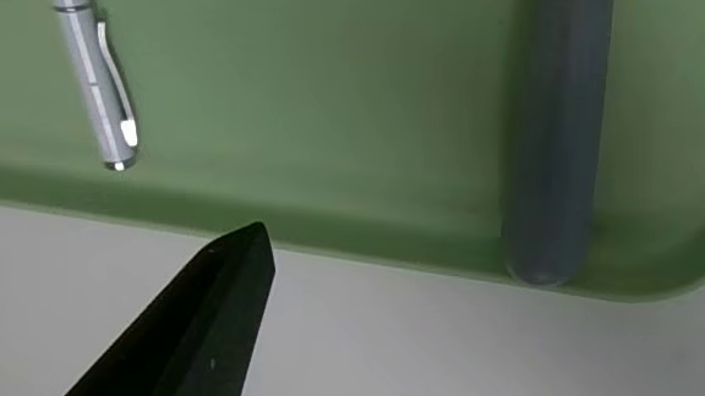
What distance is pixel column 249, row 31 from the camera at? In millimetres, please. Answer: about 223mm
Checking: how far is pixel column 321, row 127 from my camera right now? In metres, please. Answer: about 0.230m
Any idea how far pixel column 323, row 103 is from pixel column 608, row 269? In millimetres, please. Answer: about 95mm
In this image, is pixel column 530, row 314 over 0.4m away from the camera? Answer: no
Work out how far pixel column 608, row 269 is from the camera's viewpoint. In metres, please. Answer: about 0.228m
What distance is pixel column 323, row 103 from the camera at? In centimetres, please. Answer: about 22.6cm
